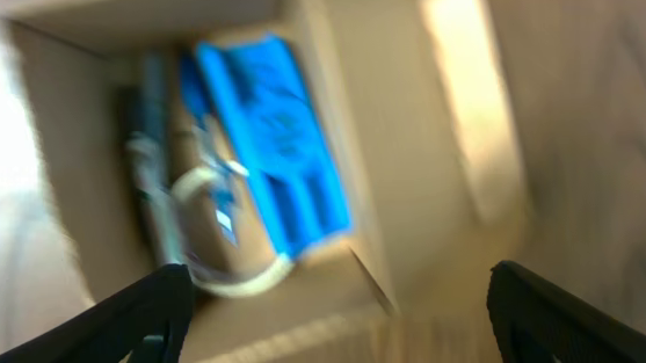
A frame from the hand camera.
Input: would 0.07 meters of forward travel leave the gripper short of the box at pixel (x=343, y=4)
(A) Yes
(B) No
Output: A
Input: For the fingers to point straight at the box at pixel (x=343, y=4), how much horizontal and vertical travel is needed?
(A) right by 0.00 meters, down by 0.06 meters
(B) right by 0.00 meters, up by 0.06 meters
Output: B
